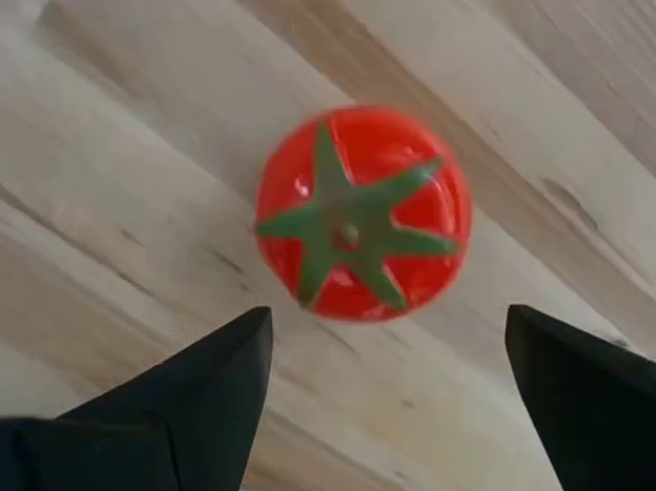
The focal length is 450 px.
Prompt: Guess how far the surface at (220, 435) is from the lens. Tell me briefly.
Response: The surface at (220, 435) sits 7.6 cm from the camera.

Prompt: What's the range from the camera to the surface at (79, 375)? Tell me briefly.
Response: The depth at the surface at (79, 375) is 16.0 cm.

Prompt: Which one is closer to the lens, the surface at (394, 257) or the surface at (484, 404), in this image? Use a full sentence.
Response: Of the surface at (394, 257) and the surface at (484, 404), nearest the camera position is the surface at (394, 257).

Prompt: Which of the surface at (347, 360) and the surface at (178, 415) is at the front, depth-wise? Use a full sentence.
Response: Of the surface at (347, 360) and the surface at (178, 415), the shallower in depth is the surface at (178, 415).

Prompt: Find the depth of the surface at (506, 175). Use a full sentence.
Response: In this image, the depth of the surface at (506, 175) is roughly 14.1 cm.

